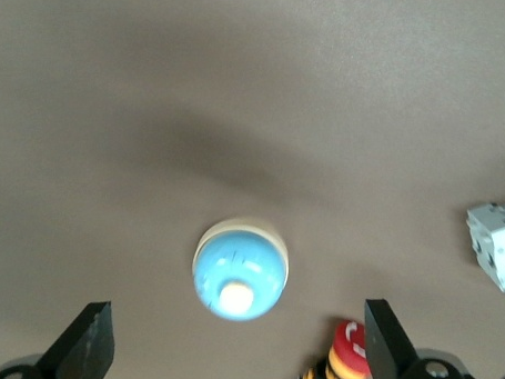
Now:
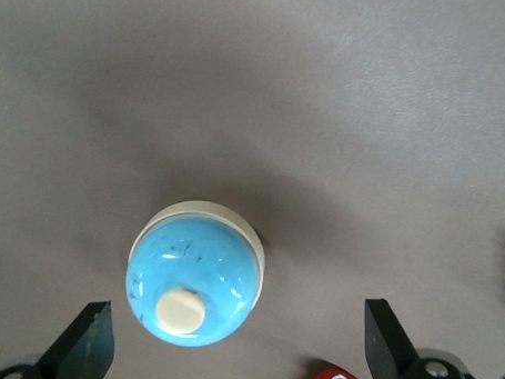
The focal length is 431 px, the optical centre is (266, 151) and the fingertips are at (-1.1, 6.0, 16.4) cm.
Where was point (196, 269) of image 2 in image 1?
[242, 269]
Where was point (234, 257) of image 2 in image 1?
[267, 256]
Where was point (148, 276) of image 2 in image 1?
[210, 276]
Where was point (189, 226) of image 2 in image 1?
[233, 240]
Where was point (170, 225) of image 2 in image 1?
[220, 240]
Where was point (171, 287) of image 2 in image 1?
[227, 283]
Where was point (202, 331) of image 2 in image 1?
[252, 310]
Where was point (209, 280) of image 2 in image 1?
[251, 275]
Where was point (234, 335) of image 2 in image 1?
[273, 308]
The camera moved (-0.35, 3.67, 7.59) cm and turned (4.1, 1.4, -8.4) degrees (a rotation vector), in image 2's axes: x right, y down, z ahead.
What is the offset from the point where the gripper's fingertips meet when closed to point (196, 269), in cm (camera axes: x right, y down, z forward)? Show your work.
Same point in image 1: (242, 269)
Lens distortion: small
With the camera's turn undone = (242, 269) rotated by (-4.1, -1.4, 8.4) degrees = (211, 297)
Parallax in y = 297 - 269 = 28 px
Pixels from centre = 297 - 151 = 146 px
Depth = (focal length * move down - pixels from centre * move ahead) / parallax = (431 * 3.67 - 146 * 7.59) / 28 = (1581.77 - 1108.14) / 28 = 473.63 / 28 = 16.9 cm
Right of the camera = (x - centre x) * depth / focal length = (196 - 266) * 16.9 / 431 = -2.7 cm
Down from the camera = (y - centre y) * depth / focal length = (269 - 151) * 16.9 / 431 = 4.6 cm
From the fingertips = (right, down, depth) - fingertips = (-2.7, 4.6, 16.9) - (-1.1, 6.0, 16.4) = (-1.6, -1.4, 0.5) cm
If I closed now, would that point be between the fingertips? maybe
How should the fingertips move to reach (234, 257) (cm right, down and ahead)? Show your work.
Same point in image 1: (267, 256)
Lens distortion: small
With the camera's turn undone = (267, 256) rotated by (-4.1, -1.4, 8.4) degrees = (238, 287)
Parallax in y = 287 - 257 = 30 px
Pixels from centre = 287 - 151 = 136 px
Depth = (focal length * move down - pixels from centre * move ahead) / parallax = (431 * 3.67 - 136 * 7.59) / 30 = (1581.77 - 1032.24) / 30 = 549.53 / 30 = 18.3 cm
Right of the camera = (x - centre x) * depth / focal length = (234 - 266) * 18.3 / 431 = -1.4 cm
Down from the camera = (y - centre y) * depth / focal length = (257 - 151) * 18.3 / 431 = 4.5 cm
From the fingertips = (right, down, depth) - fingertips = (-1.4, 4.5, 18.3) - (-1.1, 6.0, 16.4) = (-0.3, -1.5, 1.9) cm
If I closed now, would that point be between the fingertips? no
